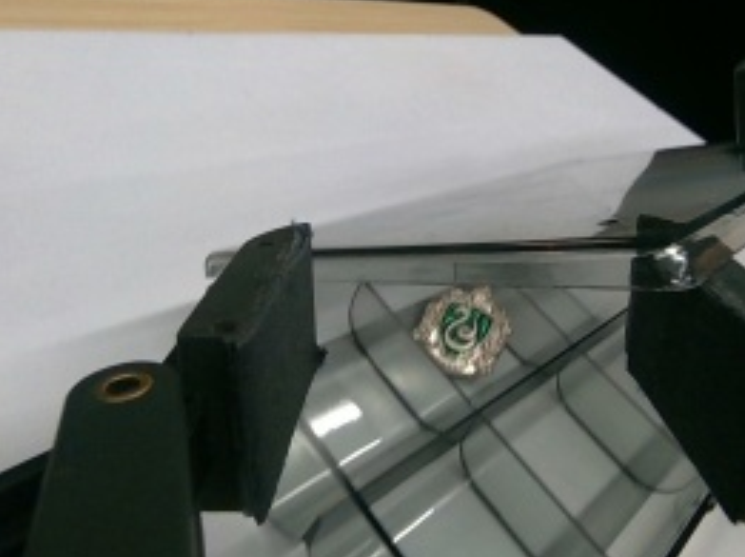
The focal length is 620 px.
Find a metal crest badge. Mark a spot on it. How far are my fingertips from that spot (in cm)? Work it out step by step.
Where the fingertips would meet: at (472, 272), depth ~ 11.4 cm
Metal crest badge: at (463, 329), depth ~ 24.0 cm
Forward = object depth - fingertip depth = 24.0 - 11.4 = 12.6 cm
Right of the fingertips ~ 0.7 cm
Down from the fingertips ~ 3.0 cm
Total distance = sqrt(forward**2 + right**2 + down**2) = sqrt(12.6**2 + 0.7**2 + 3.0**2) = 13.0 cm
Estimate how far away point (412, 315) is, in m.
0.244
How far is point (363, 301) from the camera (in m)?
0.238
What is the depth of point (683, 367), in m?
0.084
